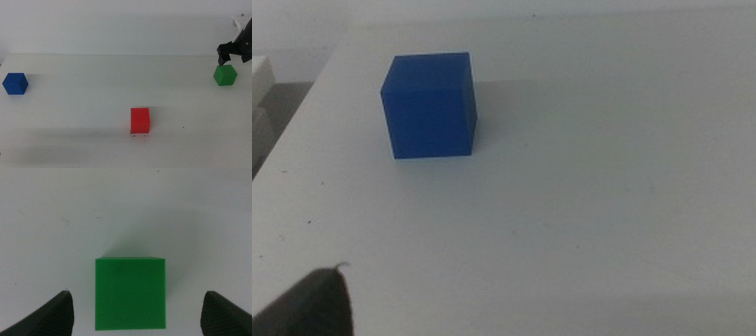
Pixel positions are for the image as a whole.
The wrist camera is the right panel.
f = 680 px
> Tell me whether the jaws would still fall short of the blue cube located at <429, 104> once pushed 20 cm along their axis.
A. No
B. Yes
B. Yes
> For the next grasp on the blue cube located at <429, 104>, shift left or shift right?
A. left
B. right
A. left
